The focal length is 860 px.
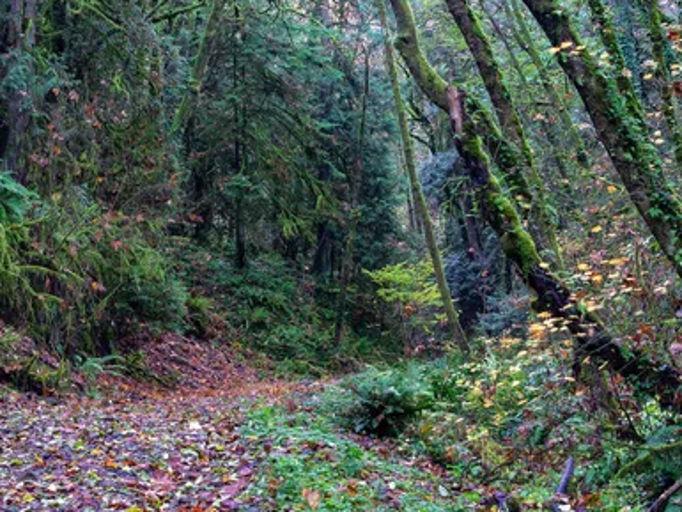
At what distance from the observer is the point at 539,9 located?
809cm

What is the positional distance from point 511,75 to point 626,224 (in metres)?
8.18

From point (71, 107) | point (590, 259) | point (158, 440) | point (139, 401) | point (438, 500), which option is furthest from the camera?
point (71, 107)

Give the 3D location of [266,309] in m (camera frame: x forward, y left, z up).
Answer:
(23.85, 2.07, -1.48)

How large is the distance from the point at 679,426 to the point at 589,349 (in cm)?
101

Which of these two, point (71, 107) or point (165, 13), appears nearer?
point (71, 107)

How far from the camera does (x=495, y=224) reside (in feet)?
27.2

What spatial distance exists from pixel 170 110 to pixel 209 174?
2642 mm

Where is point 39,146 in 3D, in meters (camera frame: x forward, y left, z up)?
(14.80, 5.24, 1.91)

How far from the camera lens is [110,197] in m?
17.1

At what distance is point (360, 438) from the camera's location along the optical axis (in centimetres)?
950

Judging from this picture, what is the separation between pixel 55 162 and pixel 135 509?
10.3 metres

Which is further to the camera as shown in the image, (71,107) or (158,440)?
(71,107)

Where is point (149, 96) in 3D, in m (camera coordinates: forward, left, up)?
(17.20, 3.84, 3.20)

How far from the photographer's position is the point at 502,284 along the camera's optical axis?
2167cm

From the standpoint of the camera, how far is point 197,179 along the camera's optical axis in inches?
952

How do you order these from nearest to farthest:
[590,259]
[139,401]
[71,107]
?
[590,259], [139,401], [71,107]

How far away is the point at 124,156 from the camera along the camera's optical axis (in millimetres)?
17146

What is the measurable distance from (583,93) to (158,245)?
11649 millimetres

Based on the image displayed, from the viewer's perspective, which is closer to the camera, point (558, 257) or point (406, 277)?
point (558, 257)

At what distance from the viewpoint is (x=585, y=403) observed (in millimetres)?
8090

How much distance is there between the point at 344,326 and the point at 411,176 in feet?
27.6

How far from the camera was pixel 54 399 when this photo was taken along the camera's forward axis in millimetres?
11517
